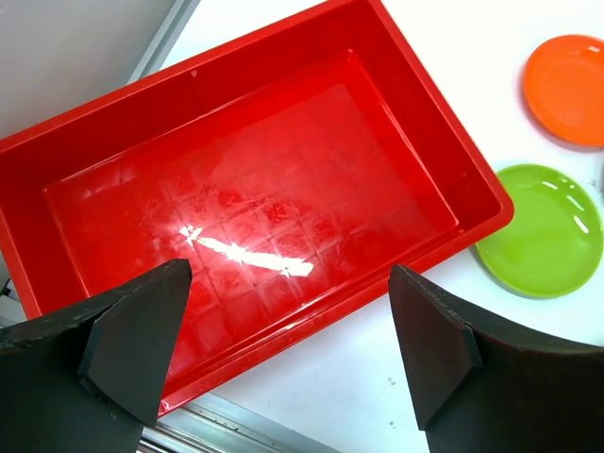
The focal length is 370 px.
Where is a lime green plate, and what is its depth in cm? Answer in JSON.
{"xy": [545, 254], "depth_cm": 41.2}
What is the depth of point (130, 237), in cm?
39.5
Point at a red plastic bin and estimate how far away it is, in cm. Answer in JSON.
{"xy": [296, 159], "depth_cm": 42.3}
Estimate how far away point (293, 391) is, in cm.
37.6
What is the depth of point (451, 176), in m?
0.394
